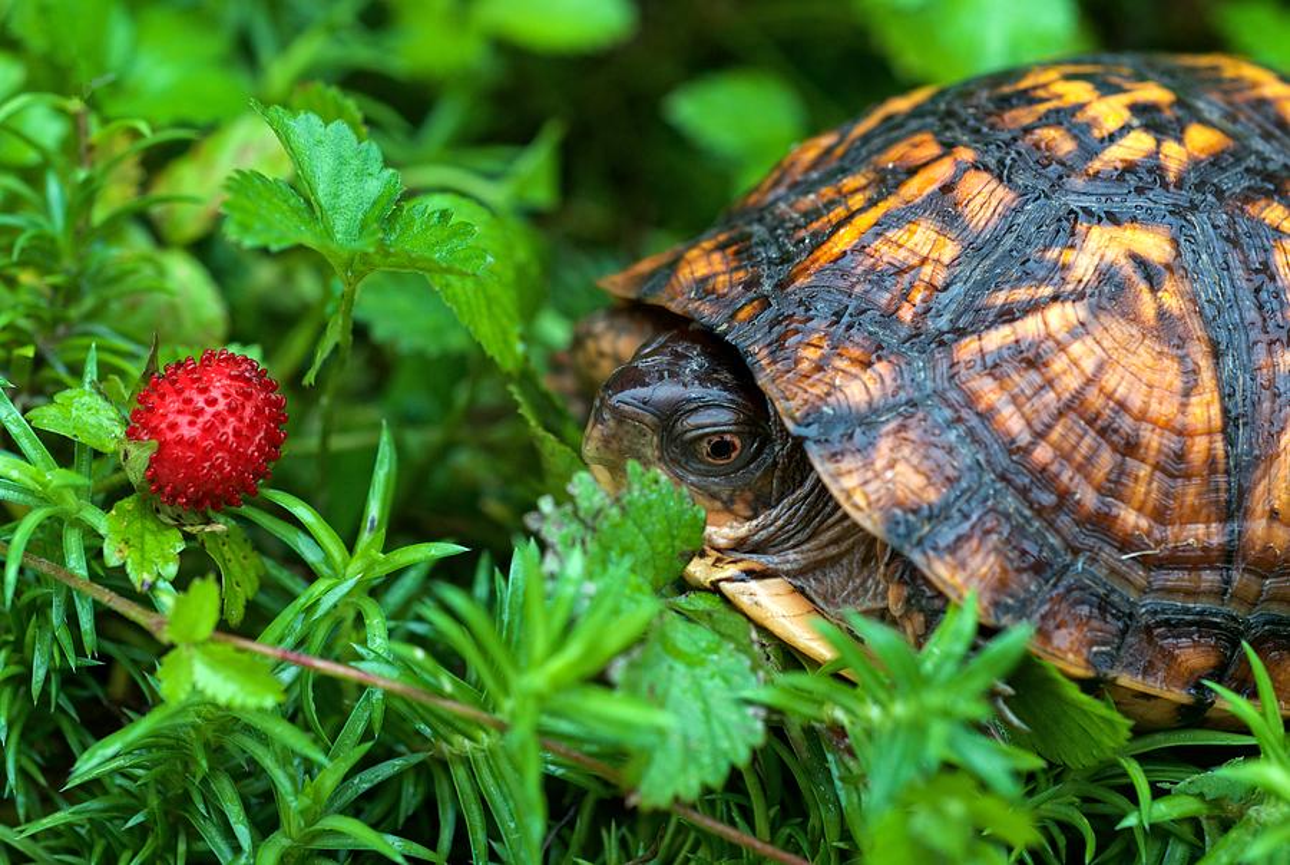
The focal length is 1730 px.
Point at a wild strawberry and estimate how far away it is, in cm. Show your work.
Location: (209, 429)
Edges: (174, 505), (242, 356)
Apparent span = sqrt((242 - 174)^2 + (505 - 356)^2) = 164 px
Actual span ≈ 1.2 cm
Depth = focal length * actual span / apparent span = 1730 * 1.2 / 164 = 12.7 cm
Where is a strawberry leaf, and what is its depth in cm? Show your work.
Location: (694, 709)
Edges: (691, 621), (695, 796)
Apparent span = sqrt((695 - 691)^2 + (796 - 621)^2) = 175 px
Actual span ≈ 1.2 cm
Depth = focal length * actual span / apparent span = 1730 * 1.2 / 175 = 11.9 cm
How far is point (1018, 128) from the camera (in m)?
0.150
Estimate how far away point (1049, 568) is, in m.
0.133
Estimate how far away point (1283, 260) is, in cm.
14.2
